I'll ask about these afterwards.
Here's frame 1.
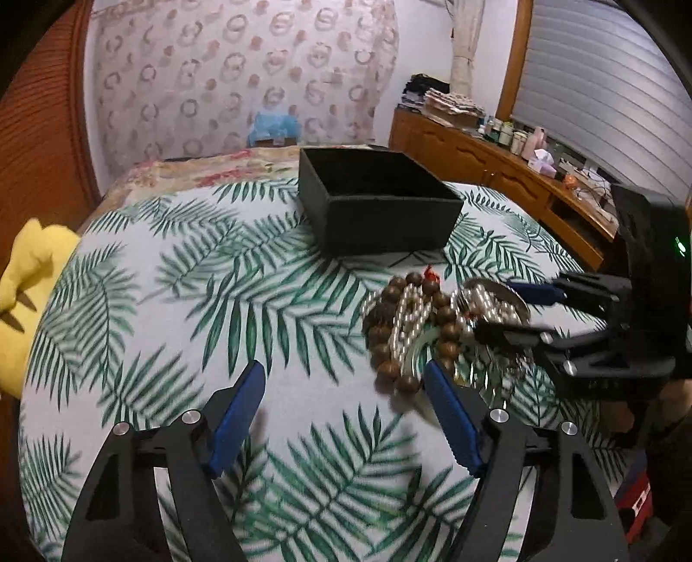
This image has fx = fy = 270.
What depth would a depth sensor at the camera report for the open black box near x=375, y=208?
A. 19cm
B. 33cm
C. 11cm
A

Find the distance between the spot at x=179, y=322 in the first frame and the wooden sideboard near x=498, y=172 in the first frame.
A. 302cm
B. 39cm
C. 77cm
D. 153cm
D

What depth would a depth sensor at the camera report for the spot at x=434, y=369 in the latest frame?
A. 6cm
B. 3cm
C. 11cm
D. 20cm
C

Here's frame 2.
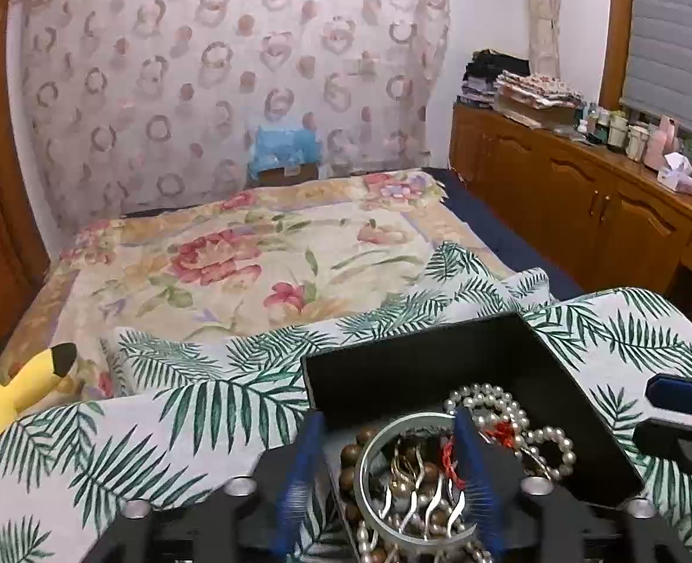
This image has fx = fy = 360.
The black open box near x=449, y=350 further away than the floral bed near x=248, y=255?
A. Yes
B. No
B

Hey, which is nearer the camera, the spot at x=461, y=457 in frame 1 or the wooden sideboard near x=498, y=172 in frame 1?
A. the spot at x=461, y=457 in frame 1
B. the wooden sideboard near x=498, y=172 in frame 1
A

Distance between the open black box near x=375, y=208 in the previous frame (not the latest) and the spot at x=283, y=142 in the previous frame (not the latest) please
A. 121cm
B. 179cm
B

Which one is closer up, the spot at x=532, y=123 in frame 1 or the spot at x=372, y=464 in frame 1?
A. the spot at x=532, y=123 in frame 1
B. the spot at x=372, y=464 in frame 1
B

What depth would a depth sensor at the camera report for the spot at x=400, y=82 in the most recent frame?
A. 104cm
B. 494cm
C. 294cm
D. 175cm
D

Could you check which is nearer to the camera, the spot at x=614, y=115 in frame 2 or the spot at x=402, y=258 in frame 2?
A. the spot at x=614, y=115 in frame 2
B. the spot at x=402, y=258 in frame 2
B

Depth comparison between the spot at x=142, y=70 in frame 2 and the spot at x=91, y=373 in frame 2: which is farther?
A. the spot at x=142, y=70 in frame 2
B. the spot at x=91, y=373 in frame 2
A

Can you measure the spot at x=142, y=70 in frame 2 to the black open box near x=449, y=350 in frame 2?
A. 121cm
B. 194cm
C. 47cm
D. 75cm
B

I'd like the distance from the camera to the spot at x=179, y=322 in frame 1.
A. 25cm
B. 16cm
B

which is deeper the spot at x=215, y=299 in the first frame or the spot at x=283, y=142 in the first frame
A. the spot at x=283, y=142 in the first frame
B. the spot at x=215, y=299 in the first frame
A

